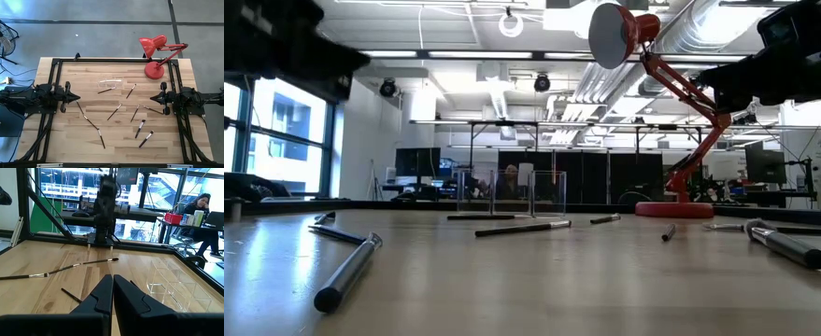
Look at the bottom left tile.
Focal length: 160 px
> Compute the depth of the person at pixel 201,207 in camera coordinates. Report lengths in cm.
The person at pixel 201,207 sits about 252.9 cm away.
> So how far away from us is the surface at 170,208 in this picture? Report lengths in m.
About 3.504 m from the camera.
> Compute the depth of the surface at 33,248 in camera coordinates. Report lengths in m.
0.631 m from the camera.
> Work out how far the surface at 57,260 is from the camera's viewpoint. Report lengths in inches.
Its depth is about 21.9 in.
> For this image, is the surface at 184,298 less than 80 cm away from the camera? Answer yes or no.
Yes.
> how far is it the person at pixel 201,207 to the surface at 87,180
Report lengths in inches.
Close to 84.4 in.
